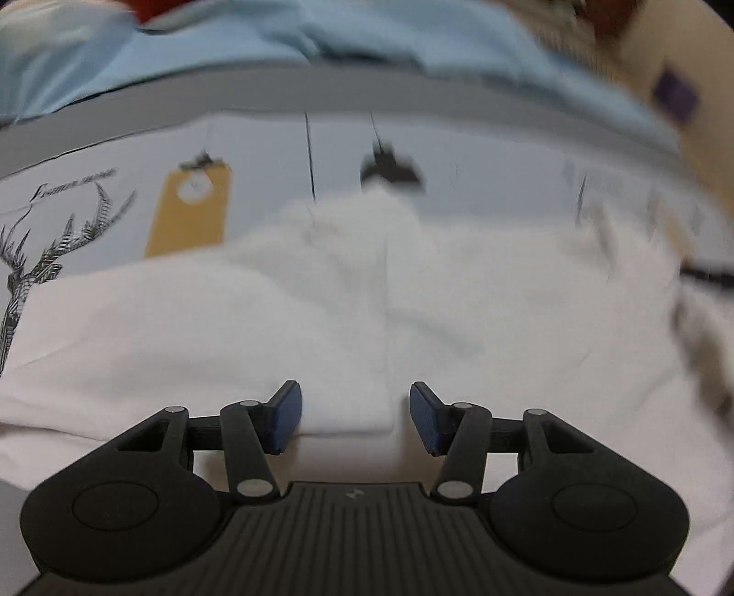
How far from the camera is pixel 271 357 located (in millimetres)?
191

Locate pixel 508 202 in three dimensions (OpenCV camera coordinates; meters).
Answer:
(0.142, -0.099, 0.292)

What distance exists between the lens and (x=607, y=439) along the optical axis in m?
0.18

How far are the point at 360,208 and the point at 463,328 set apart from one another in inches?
4.78

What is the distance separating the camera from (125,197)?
0.24 metres

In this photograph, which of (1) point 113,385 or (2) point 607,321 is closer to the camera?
(1) point 113,385

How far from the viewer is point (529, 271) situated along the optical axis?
252 mm

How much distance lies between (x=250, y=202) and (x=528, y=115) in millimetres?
421

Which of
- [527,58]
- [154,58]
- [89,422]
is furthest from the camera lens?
[527,58]

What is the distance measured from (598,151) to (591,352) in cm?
38.9

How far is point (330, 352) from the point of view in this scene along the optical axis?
197 millimetres

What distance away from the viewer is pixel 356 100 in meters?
0.35

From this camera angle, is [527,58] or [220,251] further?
[527,58]

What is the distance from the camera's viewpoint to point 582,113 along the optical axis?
0.47 meters

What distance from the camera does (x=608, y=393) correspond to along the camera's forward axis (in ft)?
0.67

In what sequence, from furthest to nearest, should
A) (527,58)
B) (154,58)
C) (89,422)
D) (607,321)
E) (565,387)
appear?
(527,58), (154,58), (607,321), (565,387), (89,422)

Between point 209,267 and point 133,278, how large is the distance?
0.06m

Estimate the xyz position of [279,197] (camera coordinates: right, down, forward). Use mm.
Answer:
(-62, -86, 256)

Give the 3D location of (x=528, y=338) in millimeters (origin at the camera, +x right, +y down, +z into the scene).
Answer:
(121, 22, 220)

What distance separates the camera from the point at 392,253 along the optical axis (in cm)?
24.0

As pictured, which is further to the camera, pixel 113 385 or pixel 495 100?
pixel 495 100

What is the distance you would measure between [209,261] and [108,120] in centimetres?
31.3

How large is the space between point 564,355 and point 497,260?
0.09 metres
